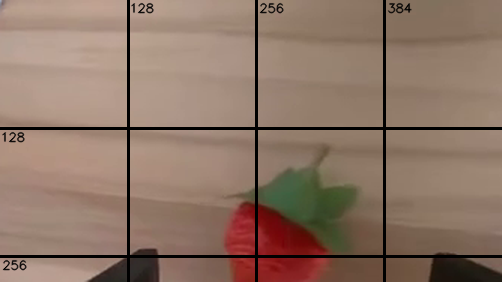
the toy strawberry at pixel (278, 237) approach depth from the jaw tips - 3.1 centimetres.
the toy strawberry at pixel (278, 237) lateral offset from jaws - Left: 0.1 centimetres.
